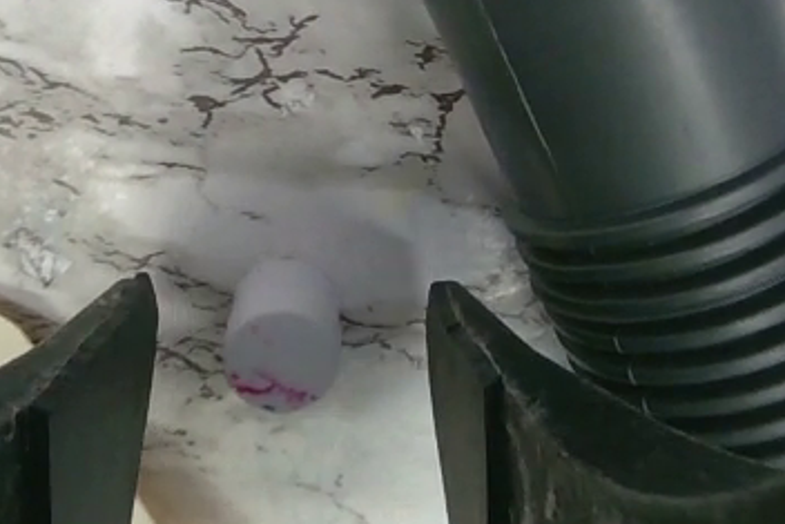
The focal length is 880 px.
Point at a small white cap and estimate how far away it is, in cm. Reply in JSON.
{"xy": [284, 335], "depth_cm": 14.4}
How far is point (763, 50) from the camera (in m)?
0.10
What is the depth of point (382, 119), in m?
0.15
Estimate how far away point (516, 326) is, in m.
0.17
